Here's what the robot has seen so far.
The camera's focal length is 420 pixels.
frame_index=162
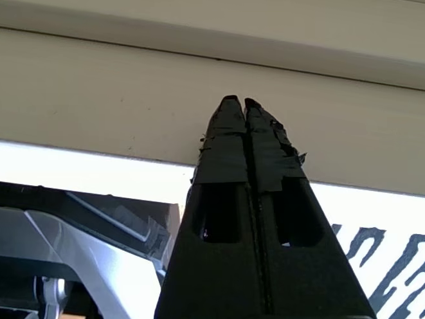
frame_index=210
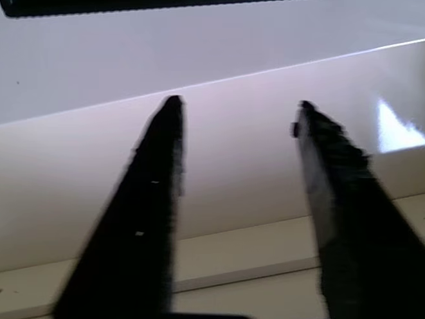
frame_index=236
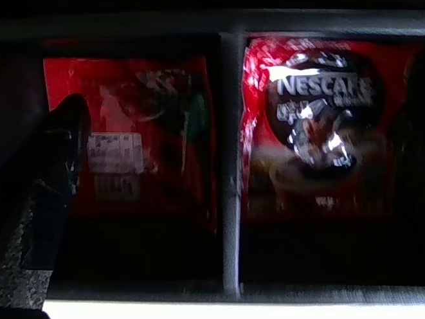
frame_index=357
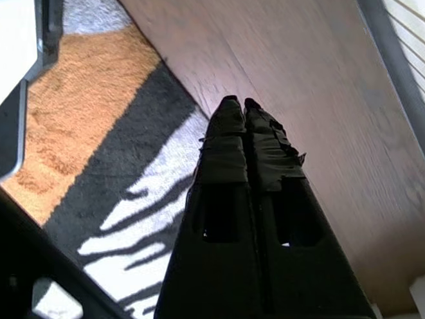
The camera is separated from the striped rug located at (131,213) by seventy-three centimetres.
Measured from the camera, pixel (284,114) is sixty-four centimetres away.
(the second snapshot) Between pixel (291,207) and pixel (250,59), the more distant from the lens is pixel (291,207).
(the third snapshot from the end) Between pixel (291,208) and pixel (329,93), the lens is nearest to pixel (329,93).
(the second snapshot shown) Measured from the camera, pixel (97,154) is thirty-nine centimetres away.
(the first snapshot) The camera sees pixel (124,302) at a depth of fifty-two centimetres.
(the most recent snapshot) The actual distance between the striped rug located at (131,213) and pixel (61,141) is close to seventeen centimetres.
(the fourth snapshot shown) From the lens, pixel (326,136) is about sixty-six centimetres away.
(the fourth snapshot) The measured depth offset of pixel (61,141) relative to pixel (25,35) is thirty-three centimetres.
